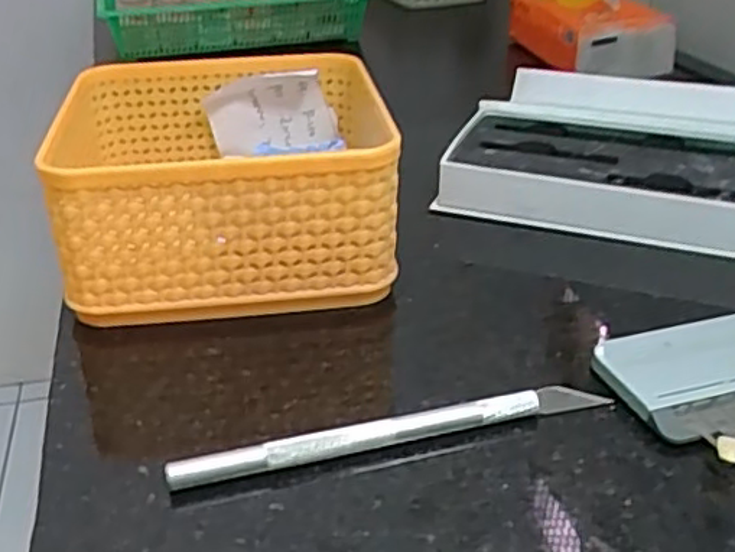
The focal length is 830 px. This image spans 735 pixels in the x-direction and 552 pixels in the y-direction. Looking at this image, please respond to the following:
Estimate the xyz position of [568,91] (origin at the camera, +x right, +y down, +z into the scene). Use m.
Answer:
(0.123, -0.113, 0.511)

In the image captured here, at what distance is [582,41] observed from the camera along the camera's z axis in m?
0.75

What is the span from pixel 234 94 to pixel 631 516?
25.8 cm

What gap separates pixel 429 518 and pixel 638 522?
0.185ft

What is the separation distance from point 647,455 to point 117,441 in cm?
20.3

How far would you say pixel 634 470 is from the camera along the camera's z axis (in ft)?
0.80

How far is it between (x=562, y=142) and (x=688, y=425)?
0.19 meters

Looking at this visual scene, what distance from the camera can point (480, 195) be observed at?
1.244ft

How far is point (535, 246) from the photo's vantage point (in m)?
0.38

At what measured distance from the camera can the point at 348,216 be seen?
0.980 feet

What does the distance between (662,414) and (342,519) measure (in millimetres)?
104

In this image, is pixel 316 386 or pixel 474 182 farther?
pixel 474 182

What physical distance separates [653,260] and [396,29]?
0.76 m

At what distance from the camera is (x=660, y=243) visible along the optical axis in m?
0.36

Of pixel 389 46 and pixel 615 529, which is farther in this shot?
pixel 389 46

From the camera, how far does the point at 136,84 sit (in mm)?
386

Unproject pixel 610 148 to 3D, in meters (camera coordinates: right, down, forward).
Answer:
(0.115, -0.061, 0.398)

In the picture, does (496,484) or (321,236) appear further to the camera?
(321,236)

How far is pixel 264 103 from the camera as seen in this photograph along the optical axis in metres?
0.39

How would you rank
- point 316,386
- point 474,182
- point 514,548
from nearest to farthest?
1. point 514,548
2. point 316,386
3. point 474,182

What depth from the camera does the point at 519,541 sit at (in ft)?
0.72

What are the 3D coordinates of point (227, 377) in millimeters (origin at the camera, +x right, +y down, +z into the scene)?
(-56, 40, 326)

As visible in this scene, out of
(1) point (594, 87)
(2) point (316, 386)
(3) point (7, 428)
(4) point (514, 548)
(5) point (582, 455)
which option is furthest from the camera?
(3) point (7, 428)
